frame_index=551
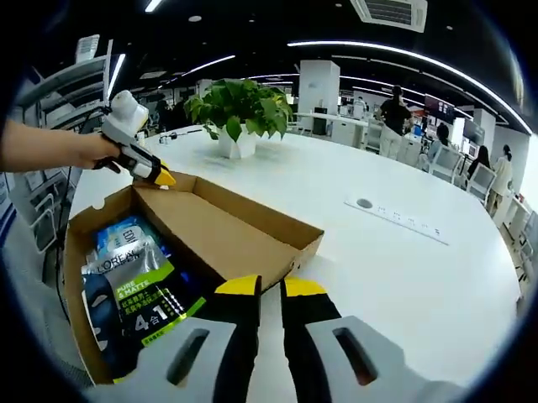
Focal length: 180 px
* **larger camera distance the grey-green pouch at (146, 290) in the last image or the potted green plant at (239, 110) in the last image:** The potted green plant.
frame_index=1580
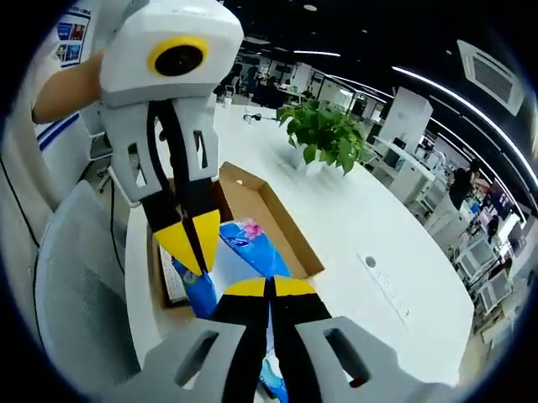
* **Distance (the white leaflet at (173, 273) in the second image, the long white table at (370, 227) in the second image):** 60.7 centimetres.
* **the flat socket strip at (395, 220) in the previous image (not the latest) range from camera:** 32.0 centimetres.
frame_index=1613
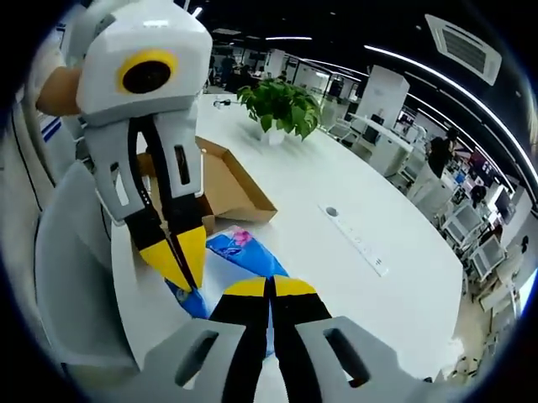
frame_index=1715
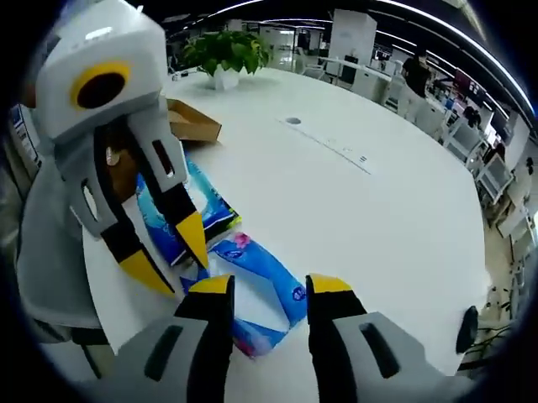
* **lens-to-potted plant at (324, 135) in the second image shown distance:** 56.9 centimetres.
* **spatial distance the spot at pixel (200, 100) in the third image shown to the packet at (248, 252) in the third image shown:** 148.1 centimetres.
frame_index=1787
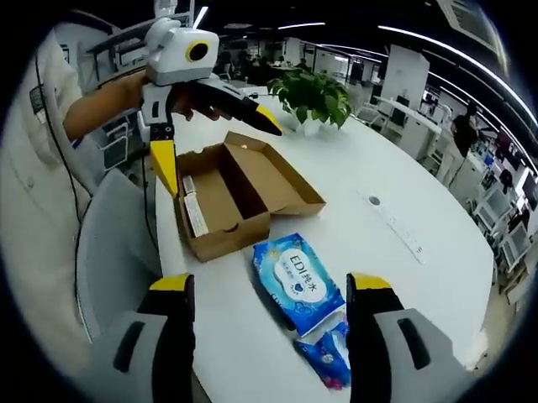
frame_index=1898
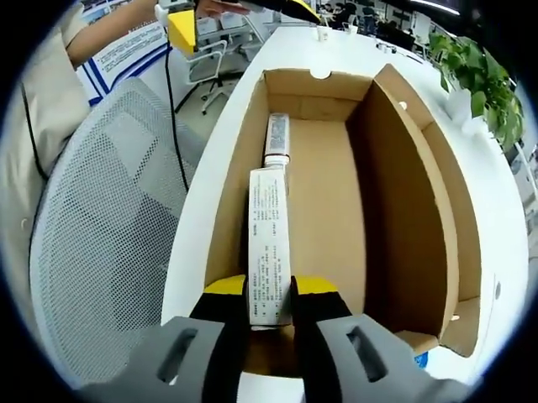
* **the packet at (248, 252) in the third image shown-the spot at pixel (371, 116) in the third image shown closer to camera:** The packet at (248, 252) in the third image shown.
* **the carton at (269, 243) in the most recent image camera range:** 11.5 centimetres.
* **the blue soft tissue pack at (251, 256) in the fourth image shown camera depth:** 16.7 centimetres.
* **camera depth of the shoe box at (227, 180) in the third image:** 46.5 centimetres.
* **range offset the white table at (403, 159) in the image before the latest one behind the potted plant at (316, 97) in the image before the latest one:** 12.2 centimetres.
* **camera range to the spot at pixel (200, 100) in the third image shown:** 121.9 centimetres.
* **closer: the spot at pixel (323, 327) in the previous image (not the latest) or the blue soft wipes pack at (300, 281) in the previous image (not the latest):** The spot at pixel (323, 327) in the previous image (not the latest).
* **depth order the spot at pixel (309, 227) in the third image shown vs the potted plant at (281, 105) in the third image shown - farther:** The potted plant at (281, 105) in the third image shown.
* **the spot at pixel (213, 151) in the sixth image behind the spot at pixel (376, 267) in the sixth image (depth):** 9.5 centimetres.
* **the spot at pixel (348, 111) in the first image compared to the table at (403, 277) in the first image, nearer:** The table at (403, 277) in the first image.
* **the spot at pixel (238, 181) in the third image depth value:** 50.3 centimetres.
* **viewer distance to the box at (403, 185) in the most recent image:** 13.0 centimetres.
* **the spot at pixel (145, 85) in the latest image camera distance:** 15.9 centimetres.
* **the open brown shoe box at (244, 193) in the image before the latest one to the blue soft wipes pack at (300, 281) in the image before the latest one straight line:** 23.5 centimetres.
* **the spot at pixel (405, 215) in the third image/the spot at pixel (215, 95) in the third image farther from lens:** The spot at pixel (215, 95) in the third image.
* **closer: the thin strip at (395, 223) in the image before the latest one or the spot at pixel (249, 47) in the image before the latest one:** The thin strip at (395, 223) in the image before the latest one.
